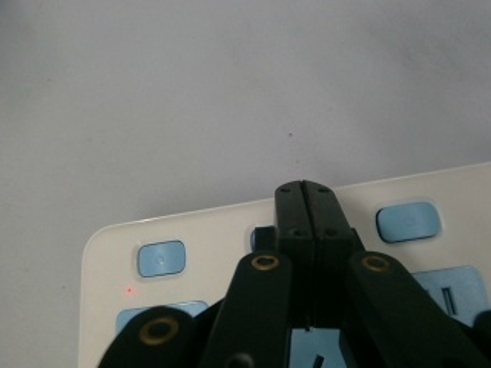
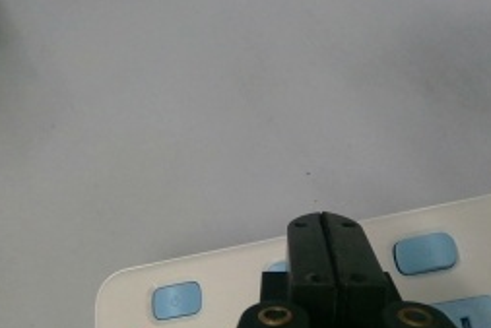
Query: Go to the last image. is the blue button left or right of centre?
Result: Right
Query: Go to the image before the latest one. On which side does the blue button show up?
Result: Right
